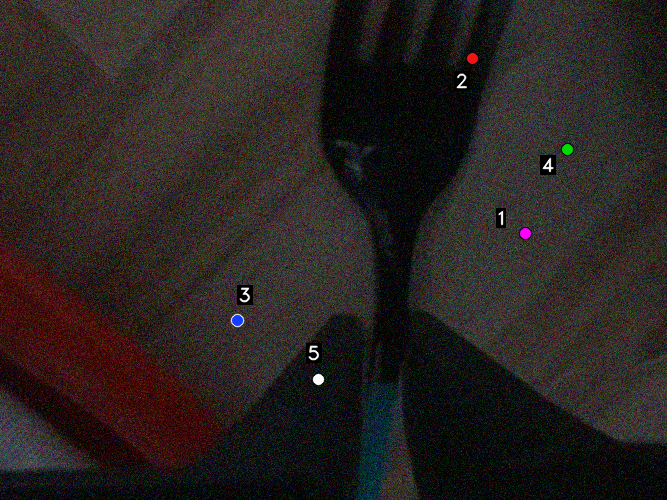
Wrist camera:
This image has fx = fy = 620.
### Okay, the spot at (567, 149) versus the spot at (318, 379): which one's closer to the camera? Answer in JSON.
{"estimate": "spot at (318, 379)"}

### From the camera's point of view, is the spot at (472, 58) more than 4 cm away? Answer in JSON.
{"estimate": true}

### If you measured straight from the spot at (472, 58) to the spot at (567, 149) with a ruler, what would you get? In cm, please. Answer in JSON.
{"estimate_cm": 2.5}

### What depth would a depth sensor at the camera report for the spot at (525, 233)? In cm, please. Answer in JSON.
{"estimate_cm": 11.2}

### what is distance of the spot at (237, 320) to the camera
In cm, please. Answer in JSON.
{"estimate_cm": 10.5}

